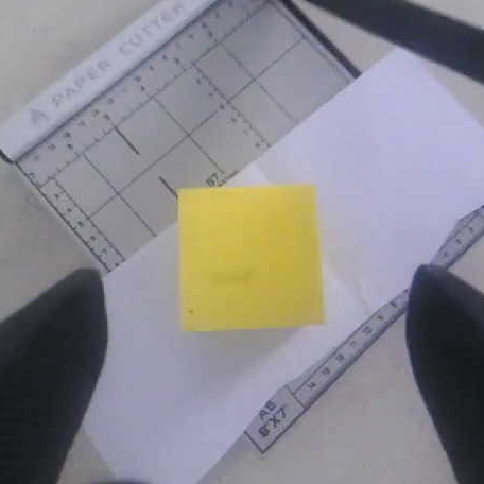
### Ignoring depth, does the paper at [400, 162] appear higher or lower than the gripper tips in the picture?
higher

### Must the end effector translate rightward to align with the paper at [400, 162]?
yes

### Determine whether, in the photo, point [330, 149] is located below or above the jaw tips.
above

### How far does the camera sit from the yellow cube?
22.0cm

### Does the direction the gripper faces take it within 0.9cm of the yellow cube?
no

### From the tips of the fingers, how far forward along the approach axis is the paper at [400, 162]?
17.9cm

